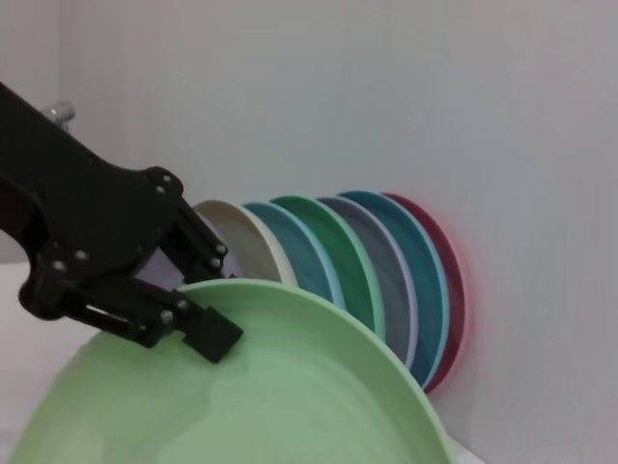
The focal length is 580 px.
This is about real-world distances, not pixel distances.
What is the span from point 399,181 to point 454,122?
0.081 meters

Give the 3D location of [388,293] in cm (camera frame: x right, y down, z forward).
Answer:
(5.6, 4.6, 44.4)

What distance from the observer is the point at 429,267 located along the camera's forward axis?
0.465 metres

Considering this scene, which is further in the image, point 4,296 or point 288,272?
point 4,296

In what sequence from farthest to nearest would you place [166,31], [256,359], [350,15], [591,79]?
[166,31], [350,15], [591,79], [256,359]

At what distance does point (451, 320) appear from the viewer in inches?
18.72

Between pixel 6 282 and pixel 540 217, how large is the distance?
684 mm

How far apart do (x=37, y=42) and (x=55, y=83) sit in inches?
2.98

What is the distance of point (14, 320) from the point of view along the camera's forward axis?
27.47 inches

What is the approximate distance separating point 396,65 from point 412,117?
51mm

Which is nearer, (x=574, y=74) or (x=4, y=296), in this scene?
(x=574, y=74)

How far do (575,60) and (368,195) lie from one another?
0.191 metres

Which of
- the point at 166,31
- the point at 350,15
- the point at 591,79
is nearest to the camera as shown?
the point at 591,79

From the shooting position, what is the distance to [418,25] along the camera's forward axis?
1.667 feet

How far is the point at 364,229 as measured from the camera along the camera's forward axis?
0.468 meters

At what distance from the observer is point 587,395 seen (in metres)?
0.426

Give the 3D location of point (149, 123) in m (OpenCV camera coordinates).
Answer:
(-0.262, -0.174, 0.927)

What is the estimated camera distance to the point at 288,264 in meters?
0.379

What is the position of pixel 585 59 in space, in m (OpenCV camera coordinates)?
(0.183, -0.118, 0.400)

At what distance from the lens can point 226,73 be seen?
0.743m

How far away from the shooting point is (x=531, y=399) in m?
0.463

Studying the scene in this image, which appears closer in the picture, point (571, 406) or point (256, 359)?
point (256, 359)

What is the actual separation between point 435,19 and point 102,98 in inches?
29.39
